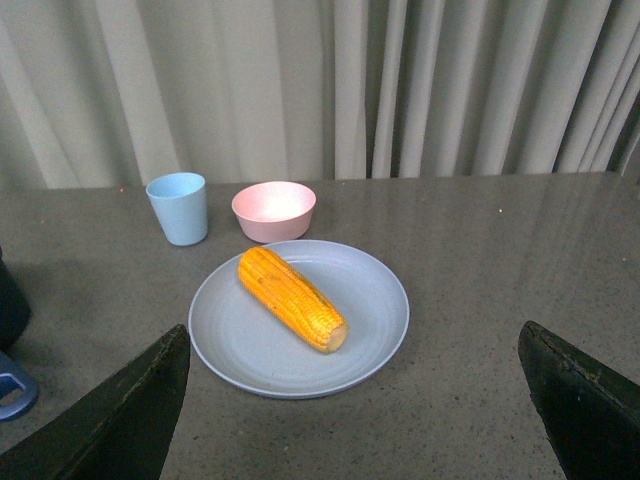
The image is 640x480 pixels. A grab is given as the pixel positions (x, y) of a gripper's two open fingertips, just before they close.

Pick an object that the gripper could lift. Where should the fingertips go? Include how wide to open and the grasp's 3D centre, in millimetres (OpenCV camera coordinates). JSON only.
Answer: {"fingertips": [[239, 304], [301, 272]], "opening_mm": 86, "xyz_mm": [-54, 48, 446]}

